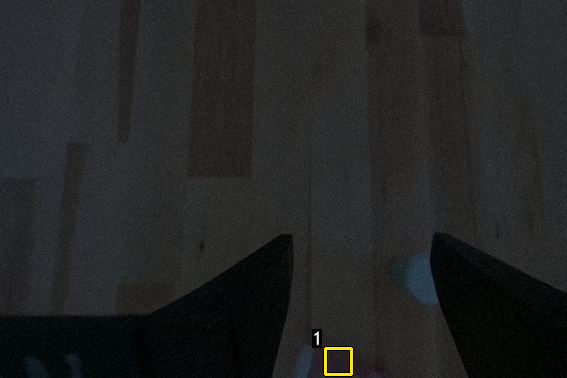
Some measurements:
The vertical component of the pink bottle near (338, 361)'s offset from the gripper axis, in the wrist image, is 0.134 m down.
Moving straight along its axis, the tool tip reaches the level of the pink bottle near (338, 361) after 0.079 m.
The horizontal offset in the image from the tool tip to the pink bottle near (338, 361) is 0.007 m to the left.
